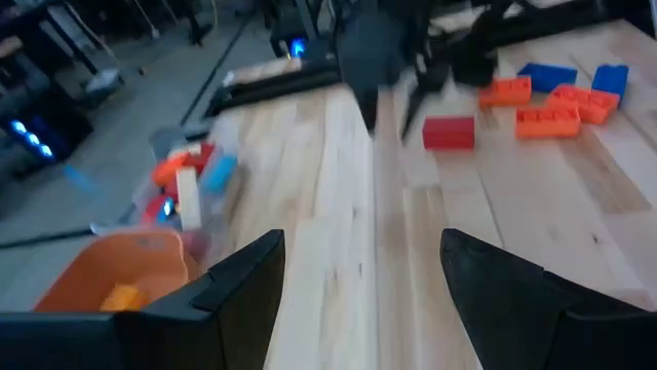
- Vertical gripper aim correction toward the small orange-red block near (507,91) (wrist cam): up
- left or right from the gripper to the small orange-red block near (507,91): right
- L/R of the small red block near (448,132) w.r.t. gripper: right
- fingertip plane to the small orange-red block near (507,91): 362 mm
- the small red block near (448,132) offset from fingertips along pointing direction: 314 mm
